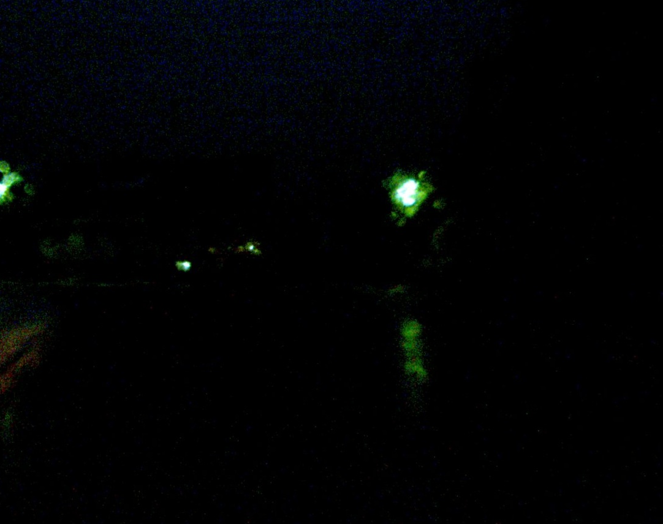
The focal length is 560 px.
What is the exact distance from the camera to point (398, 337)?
1127 centimetres

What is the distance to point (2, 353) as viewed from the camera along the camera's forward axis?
8.58m

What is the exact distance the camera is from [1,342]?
9.86 metres

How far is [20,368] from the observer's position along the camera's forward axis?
8046 millimetres

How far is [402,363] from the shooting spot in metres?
8.64

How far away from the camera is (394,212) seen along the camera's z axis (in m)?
60.5

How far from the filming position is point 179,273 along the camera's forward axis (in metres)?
37.7
